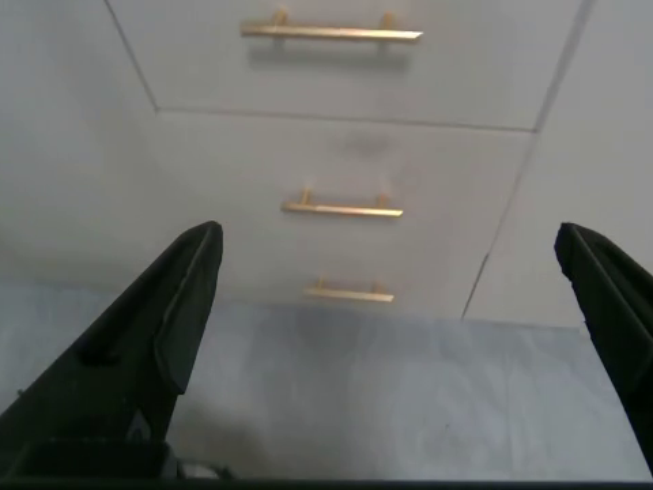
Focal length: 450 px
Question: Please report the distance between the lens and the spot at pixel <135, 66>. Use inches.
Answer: 16.8 in

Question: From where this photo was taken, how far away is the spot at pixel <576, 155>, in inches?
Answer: 17.2 in

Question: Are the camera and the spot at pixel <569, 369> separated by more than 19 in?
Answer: Yes

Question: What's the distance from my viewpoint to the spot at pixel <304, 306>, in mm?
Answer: 896 mm

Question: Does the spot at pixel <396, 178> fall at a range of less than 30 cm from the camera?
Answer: No

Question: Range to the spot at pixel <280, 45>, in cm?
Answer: 38.6 cm

